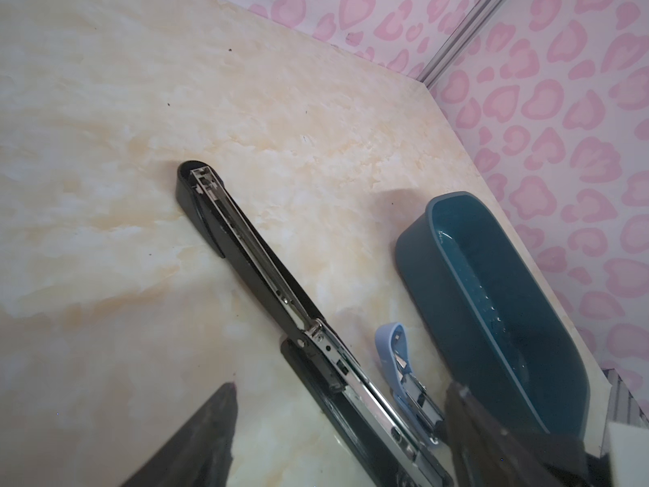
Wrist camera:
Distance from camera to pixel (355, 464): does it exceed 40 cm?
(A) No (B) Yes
A
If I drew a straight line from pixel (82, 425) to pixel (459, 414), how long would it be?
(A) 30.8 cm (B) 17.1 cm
B
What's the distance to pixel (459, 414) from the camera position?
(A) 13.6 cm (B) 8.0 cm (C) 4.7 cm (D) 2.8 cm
B
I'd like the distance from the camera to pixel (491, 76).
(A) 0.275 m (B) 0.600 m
B
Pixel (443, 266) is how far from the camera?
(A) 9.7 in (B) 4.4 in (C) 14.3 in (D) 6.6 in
A
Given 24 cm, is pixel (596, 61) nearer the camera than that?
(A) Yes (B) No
B
